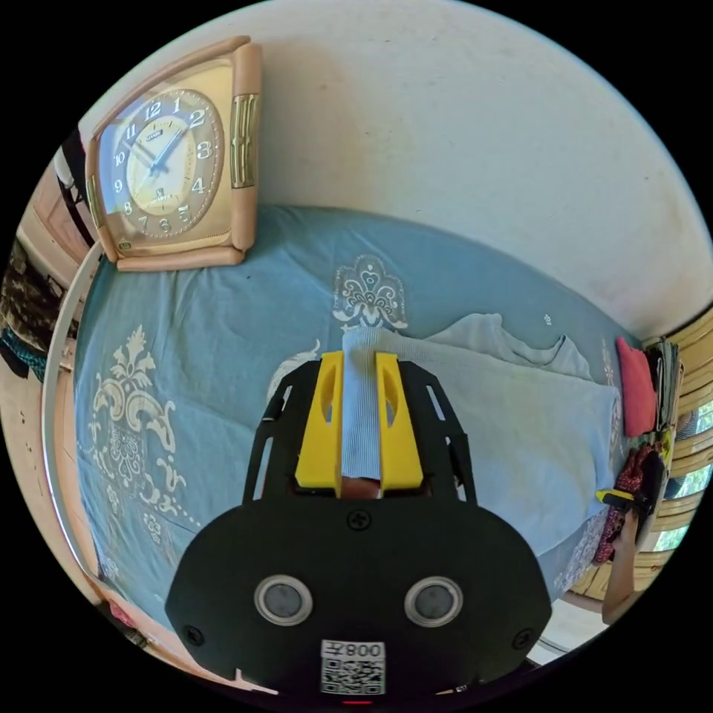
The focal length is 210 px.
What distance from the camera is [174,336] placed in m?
0.25

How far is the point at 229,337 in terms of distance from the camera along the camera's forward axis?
26.1cm

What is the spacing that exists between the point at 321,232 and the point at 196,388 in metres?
0.32

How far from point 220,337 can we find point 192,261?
15.8cm

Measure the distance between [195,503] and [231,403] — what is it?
0.536 feet

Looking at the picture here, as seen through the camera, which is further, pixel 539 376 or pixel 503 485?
pixel 539 376

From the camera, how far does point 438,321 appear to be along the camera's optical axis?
0.31 m

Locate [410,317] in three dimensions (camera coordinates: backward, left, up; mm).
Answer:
(-302, -77, 68)

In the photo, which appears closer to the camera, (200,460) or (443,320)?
(200,460)

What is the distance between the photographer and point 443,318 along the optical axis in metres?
0.31

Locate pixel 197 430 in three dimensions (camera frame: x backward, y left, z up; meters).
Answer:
(-0.225, 0.221, -0.092)

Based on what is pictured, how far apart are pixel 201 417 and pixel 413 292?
36.3 centimetres

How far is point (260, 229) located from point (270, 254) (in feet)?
0.23

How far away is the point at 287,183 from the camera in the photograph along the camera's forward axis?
0.953ft

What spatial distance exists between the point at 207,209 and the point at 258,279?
154mm

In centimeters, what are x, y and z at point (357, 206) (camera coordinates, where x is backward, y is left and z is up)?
(-34.4, 0.2, 30.9)

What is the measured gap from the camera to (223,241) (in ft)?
0.83

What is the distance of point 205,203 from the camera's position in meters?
0.21

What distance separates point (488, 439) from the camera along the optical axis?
255 mm

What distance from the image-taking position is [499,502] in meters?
0.22

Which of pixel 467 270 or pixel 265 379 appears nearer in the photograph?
pixel 265 379
